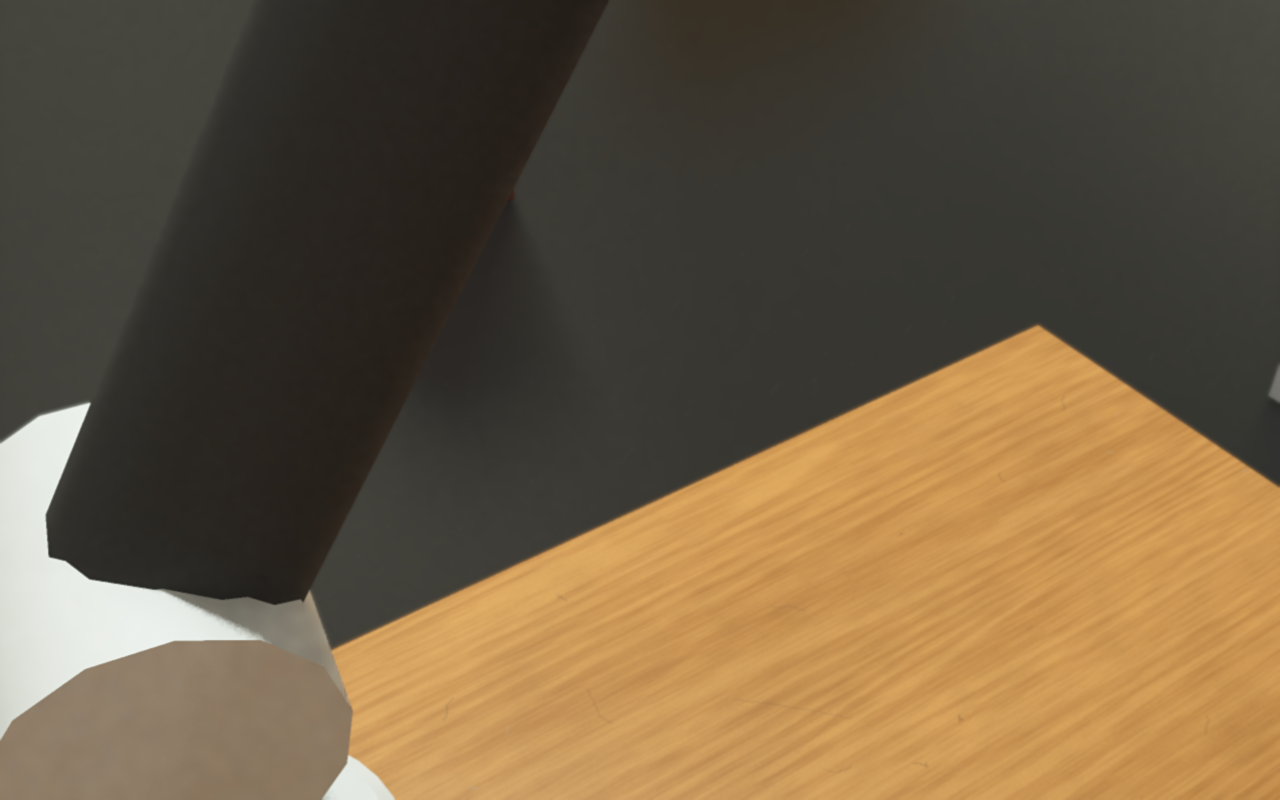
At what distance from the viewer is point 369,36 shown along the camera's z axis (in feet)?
0.660

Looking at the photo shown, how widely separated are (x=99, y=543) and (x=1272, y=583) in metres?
0.347

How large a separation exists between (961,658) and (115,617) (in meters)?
0.257

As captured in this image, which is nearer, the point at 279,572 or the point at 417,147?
the point at 417,147

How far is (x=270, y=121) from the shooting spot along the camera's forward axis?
0.688 ft

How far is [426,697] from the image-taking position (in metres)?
0.406

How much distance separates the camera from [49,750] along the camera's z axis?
9.20 inches

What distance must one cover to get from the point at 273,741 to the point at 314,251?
93 mm

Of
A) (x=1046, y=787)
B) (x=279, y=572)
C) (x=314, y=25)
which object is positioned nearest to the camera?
(x=314, y=25)

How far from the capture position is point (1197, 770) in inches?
15.13

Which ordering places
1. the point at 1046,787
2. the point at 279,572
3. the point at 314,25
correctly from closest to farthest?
the point at 314,25, the point at 279,572, the point at 1046,787

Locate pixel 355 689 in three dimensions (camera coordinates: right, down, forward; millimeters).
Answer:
(-81, 83, 409)

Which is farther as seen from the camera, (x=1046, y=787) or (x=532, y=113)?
(x=1046, y=787)

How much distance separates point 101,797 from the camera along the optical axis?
0.803 ft

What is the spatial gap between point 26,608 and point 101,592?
1.4 centimetres

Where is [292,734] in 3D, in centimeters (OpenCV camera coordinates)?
(-6.2, 6.0, 25.5)

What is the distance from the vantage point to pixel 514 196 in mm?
2287

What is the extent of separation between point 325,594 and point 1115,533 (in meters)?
1.296

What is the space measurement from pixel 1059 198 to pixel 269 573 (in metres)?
2.191

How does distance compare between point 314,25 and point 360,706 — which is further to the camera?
point 360,706

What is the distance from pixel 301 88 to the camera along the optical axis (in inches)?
8.10

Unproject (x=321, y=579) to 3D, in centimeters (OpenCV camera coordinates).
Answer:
(-36.7, 20.7, 165.1)

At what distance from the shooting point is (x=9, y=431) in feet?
6.105
